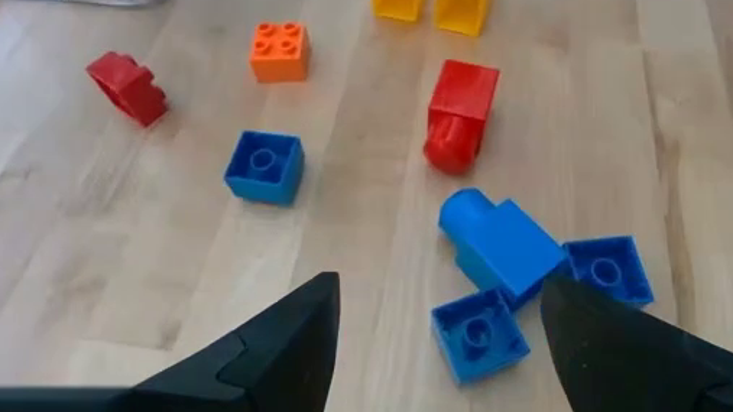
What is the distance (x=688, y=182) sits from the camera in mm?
245

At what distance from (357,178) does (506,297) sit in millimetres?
108

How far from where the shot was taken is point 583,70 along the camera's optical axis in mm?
292

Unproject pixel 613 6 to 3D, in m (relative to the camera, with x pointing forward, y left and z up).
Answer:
(0.319, -0.173, 0.140)

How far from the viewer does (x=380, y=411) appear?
202mm

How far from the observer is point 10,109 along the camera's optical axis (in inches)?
12.31

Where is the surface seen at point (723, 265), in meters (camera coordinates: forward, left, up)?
(0.220, -0.179, -0.030)

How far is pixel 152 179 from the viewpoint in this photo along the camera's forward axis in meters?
0.276

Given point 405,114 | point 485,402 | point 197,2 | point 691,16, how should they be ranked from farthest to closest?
point 197,2 → point 691,16 → point 405,114 → point 485,402

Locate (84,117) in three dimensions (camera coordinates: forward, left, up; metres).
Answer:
(0.304, 0.176, 0.055)

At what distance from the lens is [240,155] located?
25.2 cm

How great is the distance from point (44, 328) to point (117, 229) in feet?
0.192

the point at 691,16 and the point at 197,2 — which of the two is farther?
the point at 197,2

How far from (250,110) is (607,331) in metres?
0.261

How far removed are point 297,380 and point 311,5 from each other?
12.53 inches

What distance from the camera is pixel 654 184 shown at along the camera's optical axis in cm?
24.6

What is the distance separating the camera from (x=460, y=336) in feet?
0.645

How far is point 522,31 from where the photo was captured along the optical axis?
0.313 meters

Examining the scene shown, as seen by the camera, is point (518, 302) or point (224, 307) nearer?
point (518, 302)

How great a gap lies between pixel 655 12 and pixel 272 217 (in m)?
0.293

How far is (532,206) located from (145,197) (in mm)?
214

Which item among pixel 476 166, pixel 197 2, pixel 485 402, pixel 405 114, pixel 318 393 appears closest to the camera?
pixel 318 393

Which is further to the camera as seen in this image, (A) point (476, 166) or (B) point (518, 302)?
(A) point (476, 166)
